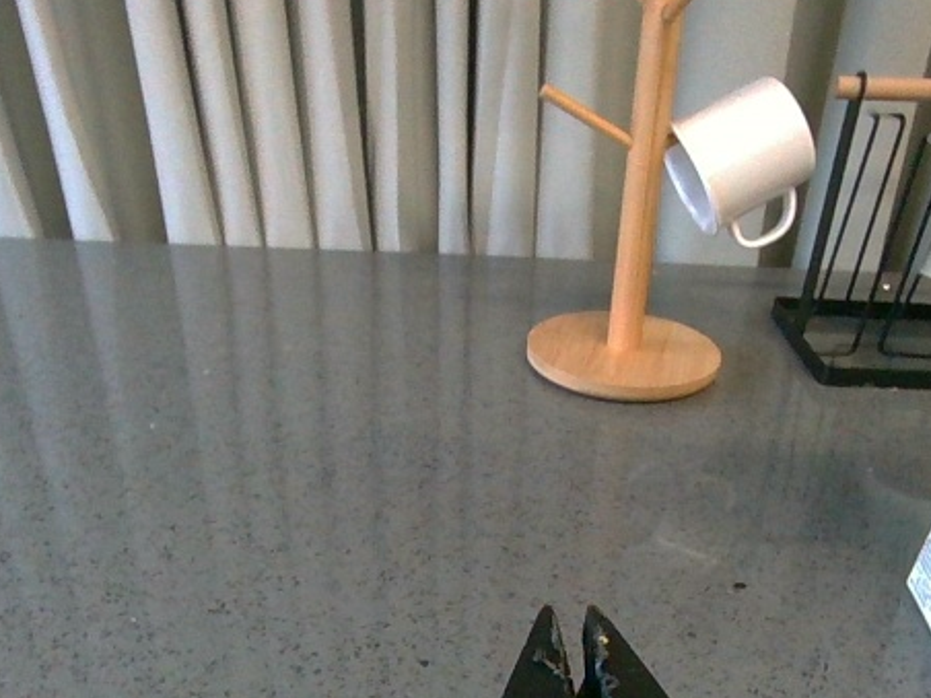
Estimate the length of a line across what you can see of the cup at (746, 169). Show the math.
True size ≈ 7.9 cm
Edge pixels: (684, 201), (811, 136)
Apparent size = √((811 - 684)² + (201 - 136)²) = 143 px
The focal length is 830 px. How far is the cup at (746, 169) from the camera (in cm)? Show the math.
Distance = focal length × true size / apparent size = 830 × 7.9 / 143 = 45.9 cm
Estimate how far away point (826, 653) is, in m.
0.308
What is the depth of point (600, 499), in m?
0.395
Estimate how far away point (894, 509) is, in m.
0.398
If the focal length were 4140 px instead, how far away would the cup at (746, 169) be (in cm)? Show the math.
Distance = focal length × true size / apparent size = 4140 × 7.9 / 143 = 228.7 cm
